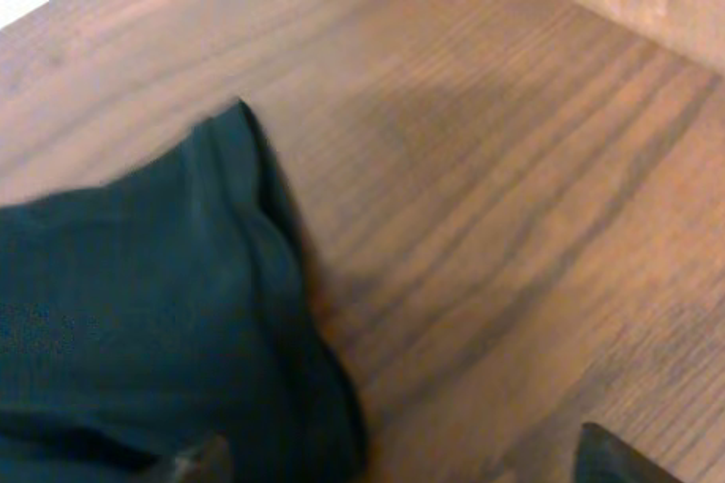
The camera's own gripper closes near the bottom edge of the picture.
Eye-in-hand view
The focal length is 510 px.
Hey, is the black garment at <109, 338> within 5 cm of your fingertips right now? Nope.
